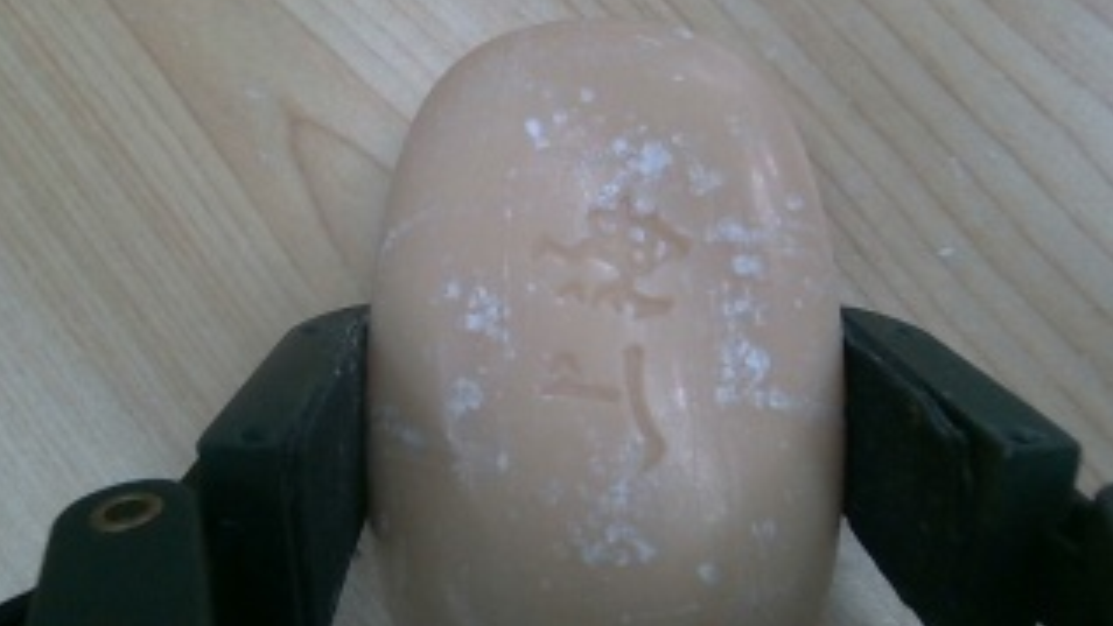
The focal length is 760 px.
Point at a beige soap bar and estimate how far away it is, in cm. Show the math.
Pixel: (607, 347)
Opposite edges: (372, 379), (841, 379)
Span in the image = 841 - 372 = 469 px
True span ≈ 4.8 cm
Distance = focal length * true span / span in the image = 760 * 4.8 / 469 = 7.8 cm
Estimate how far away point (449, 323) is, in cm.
7.3
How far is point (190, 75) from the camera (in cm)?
11.9
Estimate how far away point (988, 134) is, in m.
0.12
